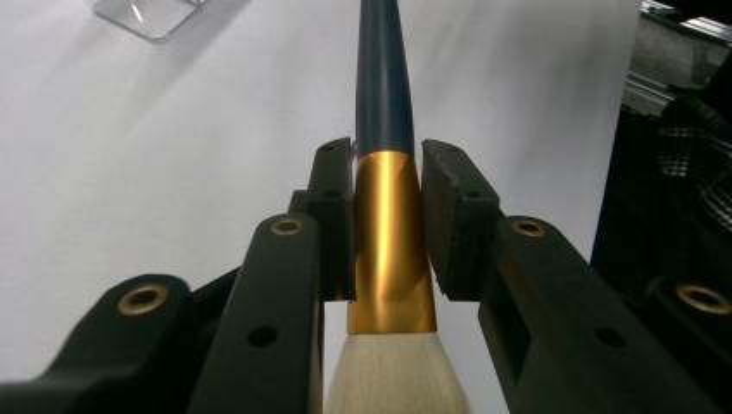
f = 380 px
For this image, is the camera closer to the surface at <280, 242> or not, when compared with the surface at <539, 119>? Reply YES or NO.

YES.

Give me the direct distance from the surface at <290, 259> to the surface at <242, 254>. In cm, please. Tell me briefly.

13.9 centimetres or so.

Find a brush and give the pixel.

<385, 233>

